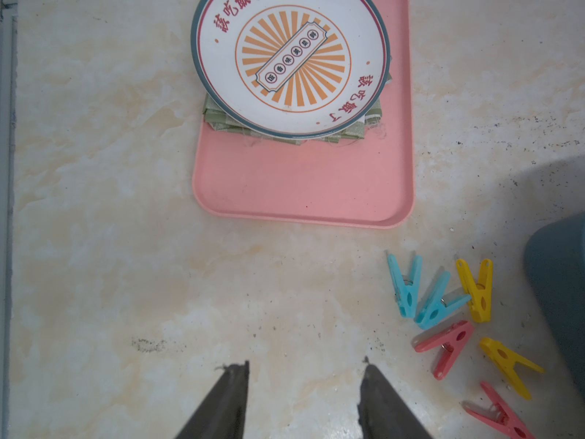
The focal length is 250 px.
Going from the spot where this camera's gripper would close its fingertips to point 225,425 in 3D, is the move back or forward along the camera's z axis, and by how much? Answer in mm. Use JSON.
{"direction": "back", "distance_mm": 22}

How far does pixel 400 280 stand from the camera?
22.1cm

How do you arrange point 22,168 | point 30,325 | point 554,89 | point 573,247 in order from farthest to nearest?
point 554,89 > point 22,168 > point 30,325 > point 573,247

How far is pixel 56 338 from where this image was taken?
8.44 inches

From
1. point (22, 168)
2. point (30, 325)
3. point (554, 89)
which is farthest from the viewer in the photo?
point (554, 89)

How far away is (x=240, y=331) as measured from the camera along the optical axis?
0.714ft

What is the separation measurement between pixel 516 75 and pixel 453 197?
0.169m

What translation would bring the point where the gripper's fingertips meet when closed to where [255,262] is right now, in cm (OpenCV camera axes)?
(-3.6, -1.6, 14.0)

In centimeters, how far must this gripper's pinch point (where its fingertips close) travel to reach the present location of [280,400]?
14.5

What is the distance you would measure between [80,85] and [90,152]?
7.8cm

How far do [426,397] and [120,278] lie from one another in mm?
293

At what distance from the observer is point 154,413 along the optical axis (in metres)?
0.201

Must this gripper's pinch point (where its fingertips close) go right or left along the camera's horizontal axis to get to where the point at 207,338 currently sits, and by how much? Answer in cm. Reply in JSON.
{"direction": "left", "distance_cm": 7.7}

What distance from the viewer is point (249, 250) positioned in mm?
236

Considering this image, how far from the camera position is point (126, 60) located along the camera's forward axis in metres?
0.285

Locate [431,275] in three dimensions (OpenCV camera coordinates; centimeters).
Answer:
(13.4, 5.1, 23.4)

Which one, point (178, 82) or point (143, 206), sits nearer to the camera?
point (143, 206)

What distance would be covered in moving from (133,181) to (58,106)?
120mm

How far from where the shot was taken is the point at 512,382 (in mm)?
207

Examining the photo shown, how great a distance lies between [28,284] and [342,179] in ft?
1.016

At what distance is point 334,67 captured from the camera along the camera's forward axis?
26.9cm

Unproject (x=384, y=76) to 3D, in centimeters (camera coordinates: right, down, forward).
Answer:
(9.2, -13.4, 25.2)

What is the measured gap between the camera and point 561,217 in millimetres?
251

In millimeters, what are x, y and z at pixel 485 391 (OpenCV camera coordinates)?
(171, 142, 209)

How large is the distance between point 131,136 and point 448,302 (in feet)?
1.157

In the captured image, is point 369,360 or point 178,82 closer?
point 369,360

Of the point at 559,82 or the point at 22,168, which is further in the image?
the point at 559,82
